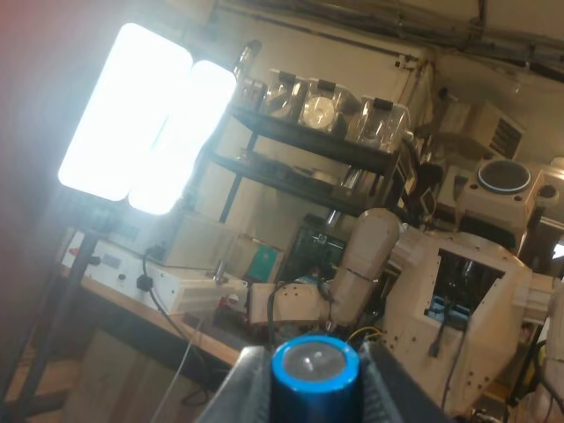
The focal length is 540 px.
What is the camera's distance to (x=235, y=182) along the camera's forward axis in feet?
12.011

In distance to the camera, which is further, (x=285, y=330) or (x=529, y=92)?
(x=529, y=92)

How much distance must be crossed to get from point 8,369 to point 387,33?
3.005m

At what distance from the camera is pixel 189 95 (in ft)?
2.840

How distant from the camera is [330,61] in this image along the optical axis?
359.3 cm

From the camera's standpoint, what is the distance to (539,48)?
302.3 centimetres

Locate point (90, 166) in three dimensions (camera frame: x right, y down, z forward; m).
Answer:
(-0.327, -0.089, 0.870)

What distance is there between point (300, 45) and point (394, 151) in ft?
3.747

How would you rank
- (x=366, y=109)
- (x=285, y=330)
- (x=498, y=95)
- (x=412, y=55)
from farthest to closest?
(x=498, y=95) > (x=412, y=55) > (x=366, y=109) > (x=285, y=330)

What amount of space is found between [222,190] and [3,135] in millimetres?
2849

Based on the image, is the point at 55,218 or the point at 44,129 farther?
the point at 55,218

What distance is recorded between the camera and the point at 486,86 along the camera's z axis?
3.648 meters

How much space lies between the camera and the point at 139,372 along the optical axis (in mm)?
1380

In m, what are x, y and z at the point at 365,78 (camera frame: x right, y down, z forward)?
(0.471, -0.931, 3.514)

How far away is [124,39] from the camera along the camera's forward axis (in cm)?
76.9

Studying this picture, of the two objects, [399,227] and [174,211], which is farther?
[174,211]

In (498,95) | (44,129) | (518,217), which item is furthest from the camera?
(498,95)

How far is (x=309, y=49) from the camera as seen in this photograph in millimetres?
3646

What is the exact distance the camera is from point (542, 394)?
0.990 metres

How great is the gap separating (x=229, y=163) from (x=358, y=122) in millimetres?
809

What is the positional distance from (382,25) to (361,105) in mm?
650

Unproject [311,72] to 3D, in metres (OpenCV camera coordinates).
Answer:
(0.124, -1.000, 3.616)

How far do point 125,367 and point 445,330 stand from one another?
32.95 inches
